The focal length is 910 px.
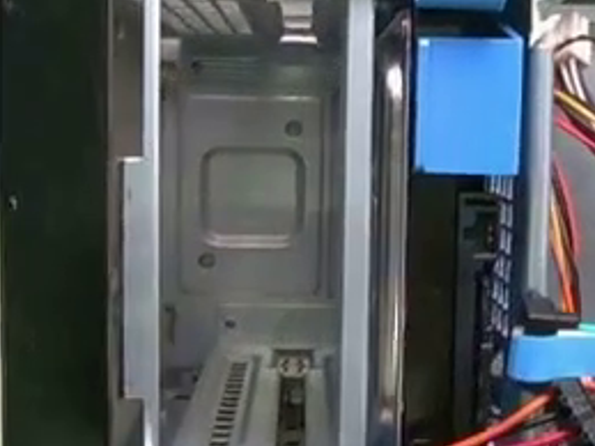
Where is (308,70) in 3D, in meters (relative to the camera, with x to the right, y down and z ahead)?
(0.004, -0.055, 0.328)

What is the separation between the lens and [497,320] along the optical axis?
18.7 cm

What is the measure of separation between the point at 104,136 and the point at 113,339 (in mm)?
36

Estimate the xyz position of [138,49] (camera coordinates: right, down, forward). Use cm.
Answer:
(-2.8, -3.1, 16.3)

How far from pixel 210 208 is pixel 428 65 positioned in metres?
0.170

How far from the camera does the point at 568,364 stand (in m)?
0.156

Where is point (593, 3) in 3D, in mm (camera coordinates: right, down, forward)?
(107, -79, 319)

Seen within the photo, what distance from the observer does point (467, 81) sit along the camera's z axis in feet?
0.572

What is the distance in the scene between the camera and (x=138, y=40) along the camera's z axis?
163mm

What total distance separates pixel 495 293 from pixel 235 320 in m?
0.163

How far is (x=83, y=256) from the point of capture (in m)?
0.162

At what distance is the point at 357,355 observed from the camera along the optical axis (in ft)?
0.605

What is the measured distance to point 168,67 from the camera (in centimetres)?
32.6

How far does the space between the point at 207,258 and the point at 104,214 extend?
0.567ft

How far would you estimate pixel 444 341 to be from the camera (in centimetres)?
18.5

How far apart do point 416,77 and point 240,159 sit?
0.530ft

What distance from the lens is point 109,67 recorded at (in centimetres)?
15.9
